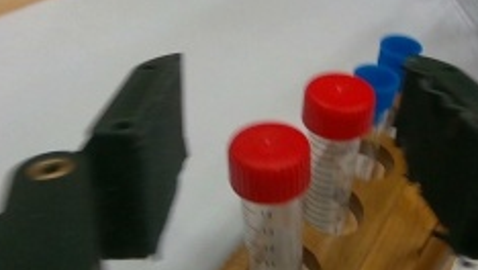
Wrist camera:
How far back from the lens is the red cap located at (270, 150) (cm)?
~10.8 centimeters

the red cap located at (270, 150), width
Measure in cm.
~1.9 centimeters

